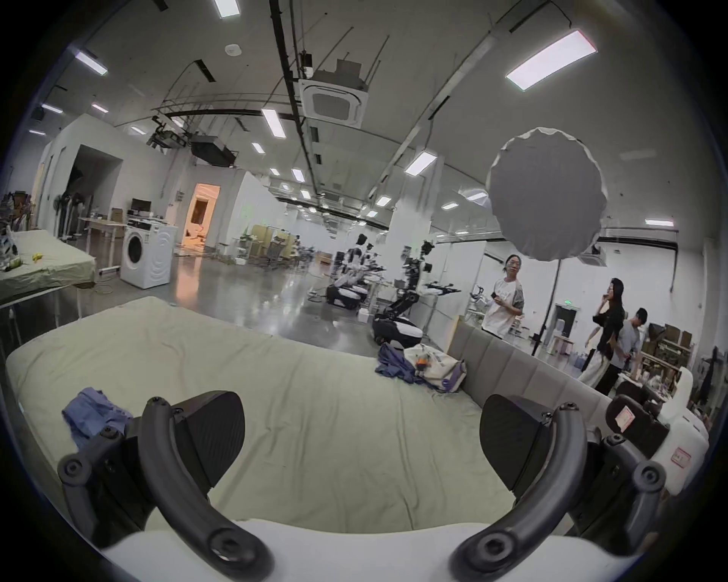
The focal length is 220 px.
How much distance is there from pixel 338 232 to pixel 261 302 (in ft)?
16.054

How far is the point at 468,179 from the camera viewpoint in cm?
666.3

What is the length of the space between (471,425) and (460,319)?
70.3 centimetres

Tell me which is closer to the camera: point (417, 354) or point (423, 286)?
point (417, 354)

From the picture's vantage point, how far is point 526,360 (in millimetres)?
723

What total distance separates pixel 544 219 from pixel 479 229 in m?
8.404

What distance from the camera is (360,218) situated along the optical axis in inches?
294.14

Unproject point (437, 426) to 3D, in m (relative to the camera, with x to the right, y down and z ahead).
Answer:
(0.287, 0.526, 0.703)

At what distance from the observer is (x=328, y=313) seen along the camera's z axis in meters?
3.726

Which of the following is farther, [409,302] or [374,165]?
[374,165]

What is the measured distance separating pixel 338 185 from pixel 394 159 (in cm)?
272.0

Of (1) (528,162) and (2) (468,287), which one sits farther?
(2) (468,287)

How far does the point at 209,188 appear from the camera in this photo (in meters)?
5.461

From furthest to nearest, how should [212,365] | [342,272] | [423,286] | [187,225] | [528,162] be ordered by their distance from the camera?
1. [187,225]
2. [342,272]
3. [423,286]
4. [528,162]
5. [212,365]

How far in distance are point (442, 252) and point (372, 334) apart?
2057 millimetres

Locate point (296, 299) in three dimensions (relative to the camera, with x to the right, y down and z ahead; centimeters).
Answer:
(-130.6, 13.5, 401.0)

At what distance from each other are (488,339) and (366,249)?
4.101m

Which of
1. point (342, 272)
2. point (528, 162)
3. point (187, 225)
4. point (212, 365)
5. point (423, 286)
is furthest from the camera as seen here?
point (187, 225)

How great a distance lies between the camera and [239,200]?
5806 mm

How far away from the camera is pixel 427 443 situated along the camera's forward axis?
60.2 centimetres

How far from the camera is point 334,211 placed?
7.261m

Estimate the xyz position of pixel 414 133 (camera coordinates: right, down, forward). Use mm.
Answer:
(1153, -3661, 4005)

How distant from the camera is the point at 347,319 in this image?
366.7 cm
